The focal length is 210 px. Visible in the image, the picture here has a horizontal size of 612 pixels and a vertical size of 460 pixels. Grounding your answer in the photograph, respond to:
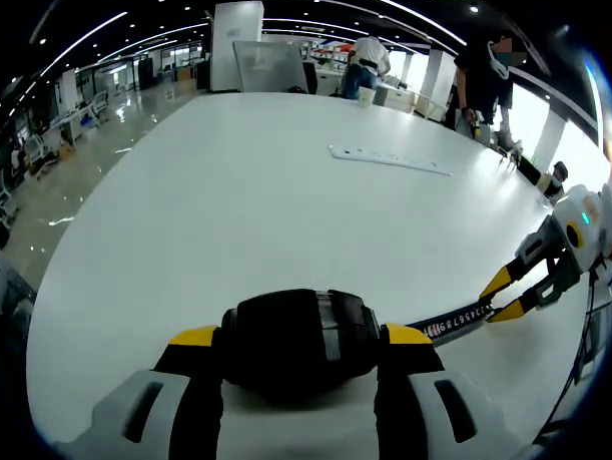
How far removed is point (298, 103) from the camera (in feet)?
2.024

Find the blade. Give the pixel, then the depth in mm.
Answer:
[455,324], 152 mm

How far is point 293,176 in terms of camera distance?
0.967 ft

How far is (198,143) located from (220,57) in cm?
392.0

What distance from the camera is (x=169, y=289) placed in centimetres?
15.7

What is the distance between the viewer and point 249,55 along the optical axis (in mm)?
682

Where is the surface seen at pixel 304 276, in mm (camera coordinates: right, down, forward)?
(-1, 42, 188)

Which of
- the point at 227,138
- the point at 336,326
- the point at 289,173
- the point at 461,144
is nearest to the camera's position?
the point at 336,326

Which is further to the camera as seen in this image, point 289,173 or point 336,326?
point 289,173

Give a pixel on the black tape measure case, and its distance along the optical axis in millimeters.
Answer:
(301, 339), 70 millimeters

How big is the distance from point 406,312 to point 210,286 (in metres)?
0.179

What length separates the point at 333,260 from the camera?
0.203 meters

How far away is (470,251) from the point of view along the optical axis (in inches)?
9.21

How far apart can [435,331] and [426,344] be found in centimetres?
10.2

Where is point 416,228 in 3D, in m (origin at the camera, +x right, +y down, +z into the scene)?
(0.145, -0.001, 0.250)

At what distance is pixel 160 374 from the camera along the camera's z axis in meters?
0.050

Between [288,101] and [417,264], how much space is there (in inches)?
25.83

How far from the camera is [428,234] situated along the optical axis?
0.247m

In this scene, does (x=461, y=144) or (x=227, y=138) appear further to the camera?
(x=461, y=144)
